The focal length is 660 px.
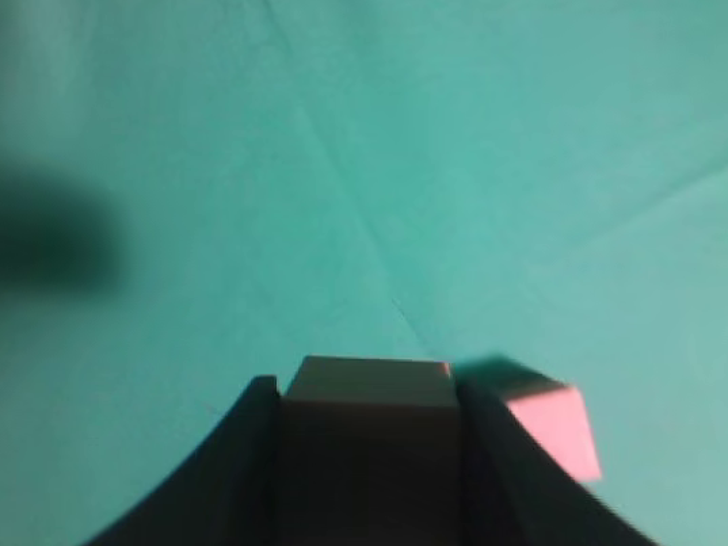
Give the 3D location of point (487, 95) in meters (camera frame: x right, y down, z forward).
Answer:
(0.049, -0.071, 0.261)

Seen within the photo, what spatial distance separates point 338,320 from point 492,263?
6.4 centimetres

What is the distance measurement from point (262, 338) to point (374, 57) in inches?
4.67

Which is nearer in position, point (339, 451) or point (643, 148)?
point (339, 451)

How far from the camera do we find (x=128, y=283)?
0.834ft

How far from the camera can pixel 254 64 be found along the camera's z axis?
0.259 metres

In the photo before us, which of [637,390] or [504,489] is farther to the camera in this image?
[637,390]

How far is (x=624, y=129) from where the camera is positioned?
0.263m

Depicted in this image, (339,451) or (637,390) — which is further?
(637,390)

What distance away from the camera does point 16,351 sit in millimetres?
252

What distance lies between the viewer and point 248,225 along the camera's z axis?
257mm

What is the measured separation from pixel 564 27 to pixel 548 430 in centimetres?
15.8

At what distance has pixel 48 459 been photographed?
25.2cm

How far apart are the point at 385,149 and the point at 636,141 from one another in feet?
0.330

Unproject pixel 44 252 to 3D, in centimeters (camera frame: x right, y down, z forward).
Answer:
(-12.0, -0.8, 25.3)

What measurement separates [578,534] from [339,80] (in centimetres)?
21.5

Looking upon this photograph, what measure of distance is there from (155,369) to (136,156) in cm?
8.1

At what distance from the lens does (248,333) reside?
25.6 centimetres

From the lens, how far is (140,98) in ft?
0.844

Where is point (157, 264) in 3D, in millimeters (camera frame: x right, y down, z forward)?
(-78, -3, 255)

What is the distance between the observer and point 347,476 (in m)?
0.104
